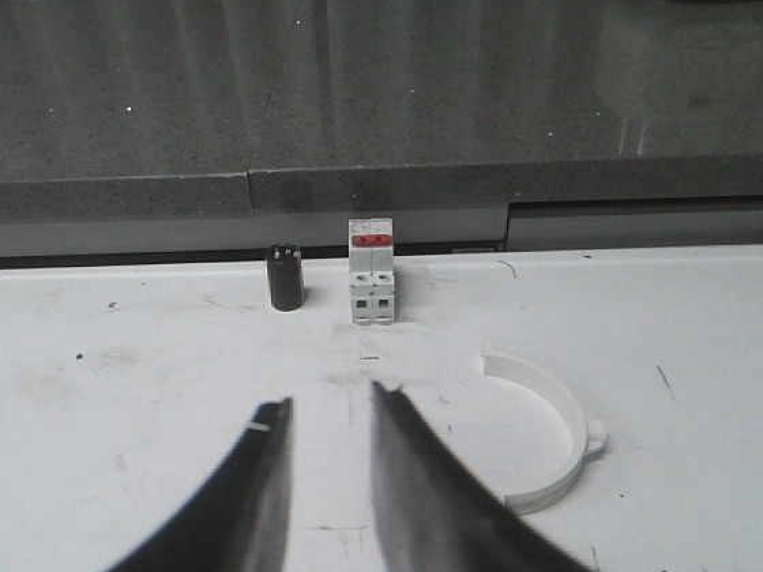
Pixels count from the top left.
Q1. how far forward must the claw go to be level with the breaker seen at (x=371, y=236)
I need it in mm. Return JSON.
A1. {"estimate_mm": 399}

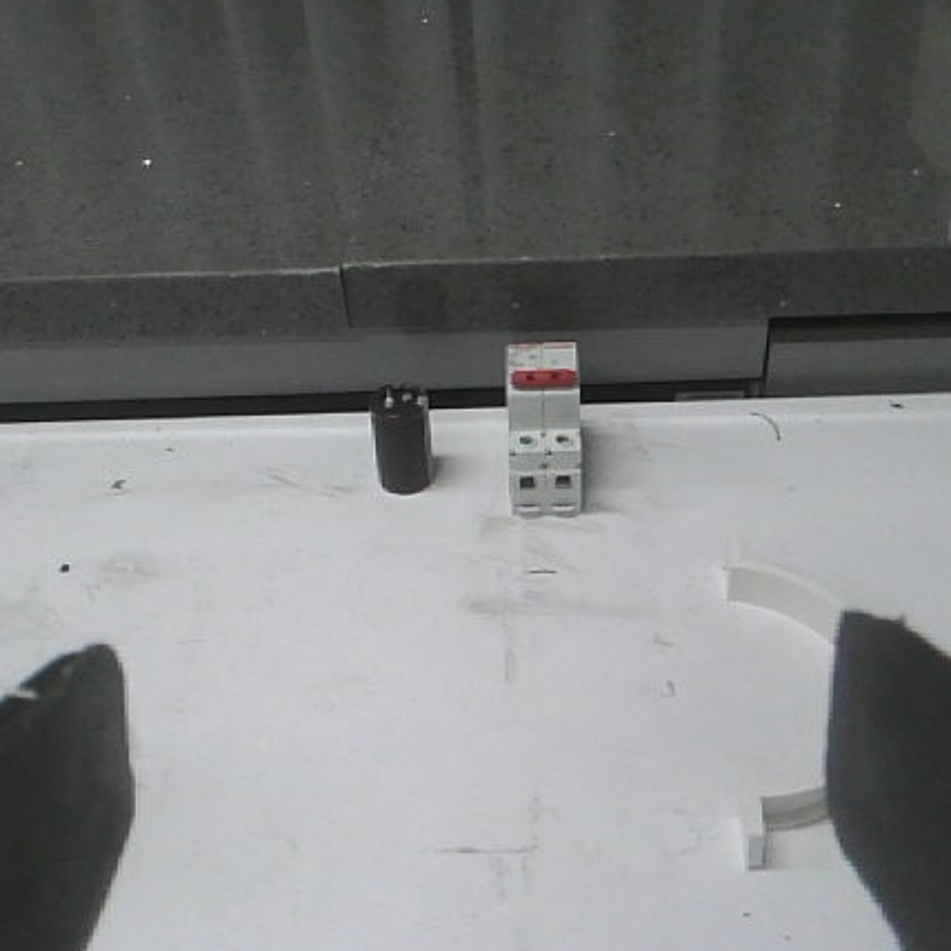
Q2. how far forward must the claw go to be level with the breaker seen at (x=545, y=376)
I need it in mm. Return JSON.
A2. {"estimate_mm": 395}

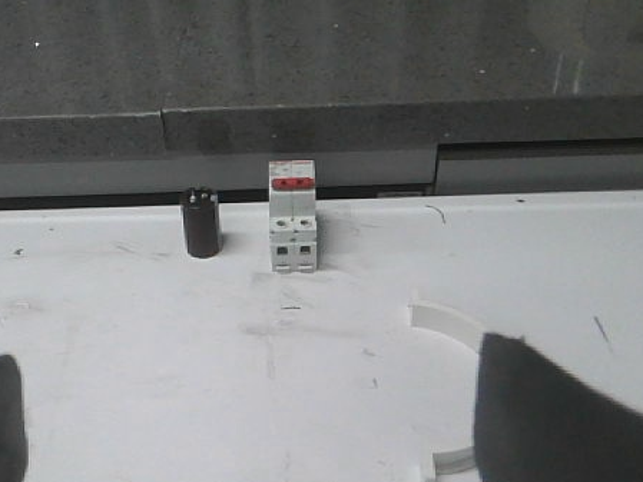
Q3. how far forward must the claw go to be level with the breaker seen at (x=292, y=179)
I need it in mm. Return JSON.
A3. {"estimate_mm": 398}

